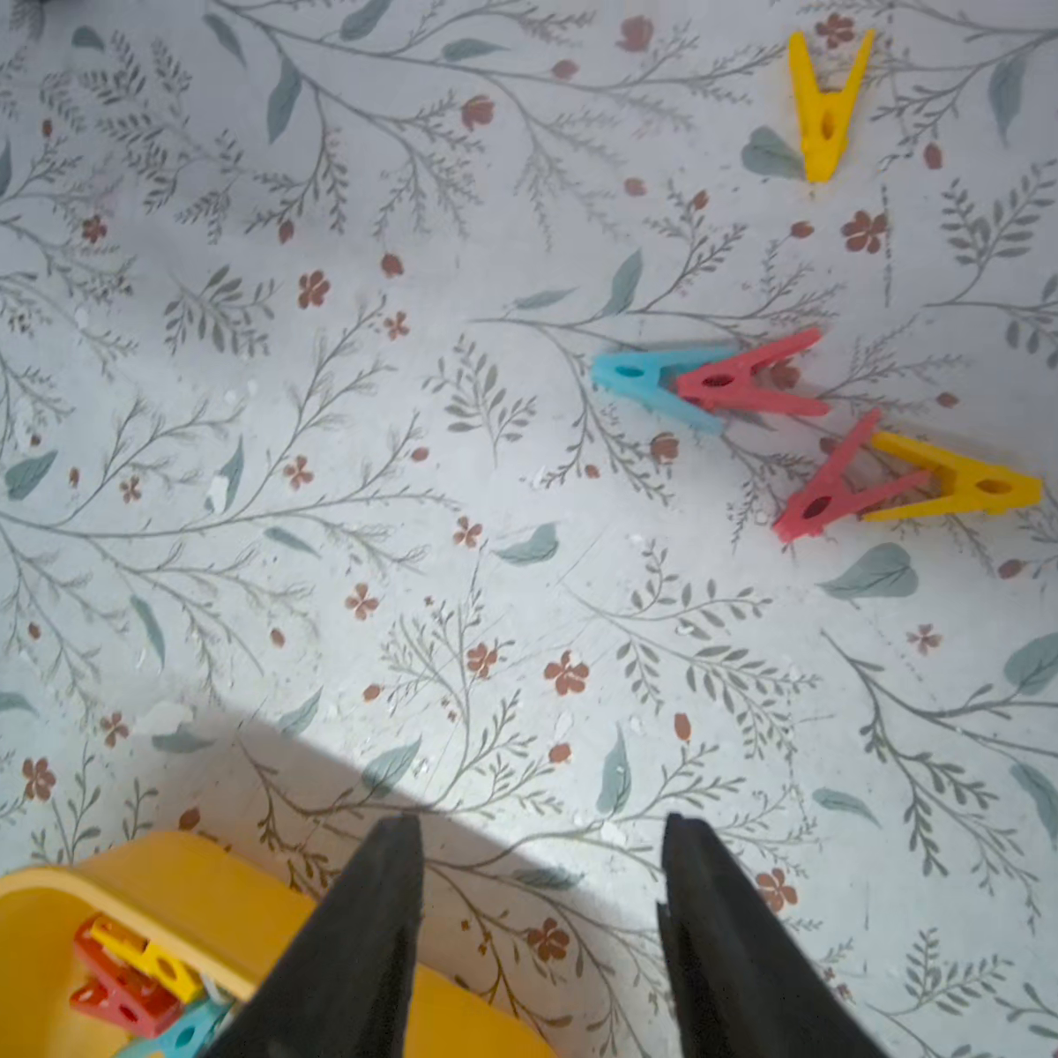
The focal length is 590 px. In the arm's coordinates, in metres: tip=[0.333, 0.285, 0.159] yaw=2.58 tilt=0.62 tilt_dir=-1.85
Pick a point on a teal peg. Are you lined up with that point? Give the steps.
Teal peg: pixel (642, 380)
Where the gripper would land if lowered vertically: (609, 706)
Offset right in the picture ≈ 0.014 m
Offset up in the picture ≈ 0.119 m
Picture right, in the arm's axes = (cos(yaw), sin(yaw)) = (cos(2.58), sin(2.58)) = (-0.846, 0.533)
Picture up, in the arm's axes = (-sin(yaw), cos(yaw)) = (-0.533, -0.846)
Move = offset right × picture right + offset up × picture up = 0.014 × (-0.846, 0.533) + 0.119 × (-0.533, -0.846) = (-0.075, -0.093) m
Target = tip + move = (0.333, 0.285) + (-0.075, -0.093) = (0.258, 0.192) m
Length of the move = √((-0.075)² + (-0.093)²) = 0.119 m
Lined up (within 0.02 m)? 0.119 ≥ 0.02, so no
